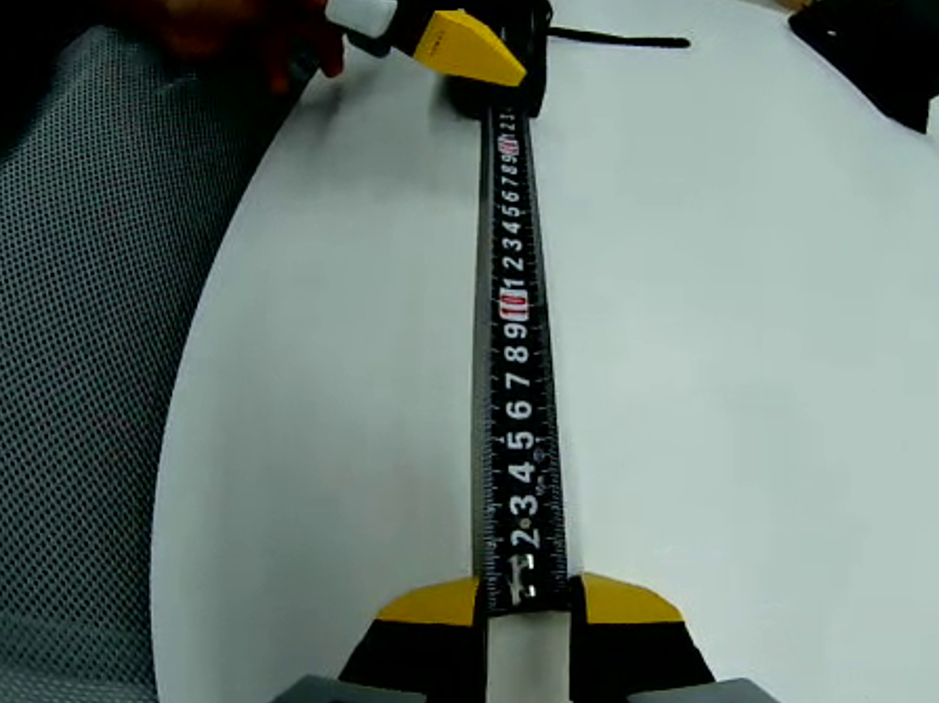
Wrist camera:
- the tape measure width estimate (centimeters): 2.2
